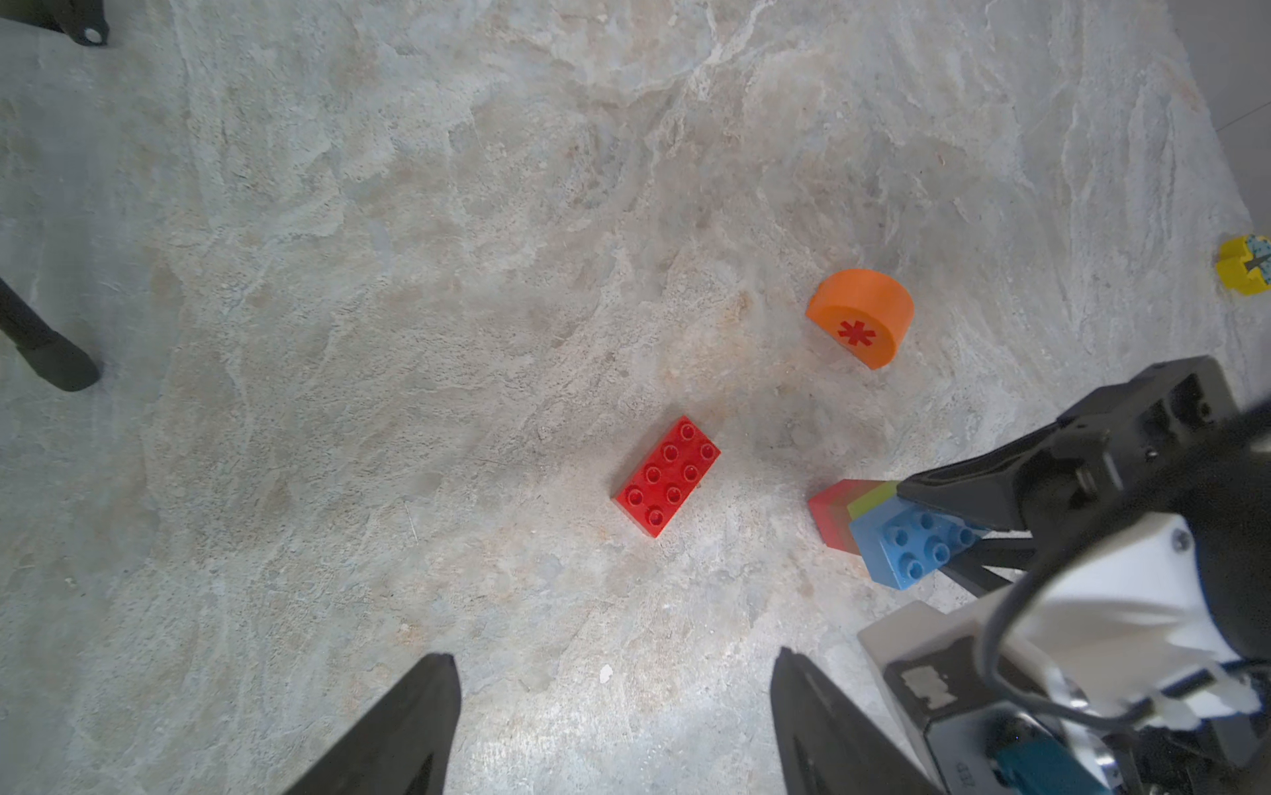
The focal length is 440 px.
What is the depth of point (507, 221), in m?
0.28
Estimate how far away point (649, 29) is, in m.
0.31
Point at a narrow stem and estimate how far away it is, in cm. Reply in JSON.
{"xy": [848, 511], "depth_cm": 24.2}
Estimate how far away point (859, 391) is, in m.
0.31
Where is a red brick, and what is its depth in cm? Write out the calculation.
Location: (670, 475)
Edge pixels: (633, 520), (702, 432)
Size in pixels = √((702 - 633)² + (520 - 432)²) = 112 px
True size ≈ 6.2 cm
Depth = focal length · true size / size in pixels = 440 · 6.2 / 112 = 24.4 cm
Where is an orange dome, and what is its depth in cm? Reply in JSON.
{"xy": [858, 316], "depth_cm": 28.3}
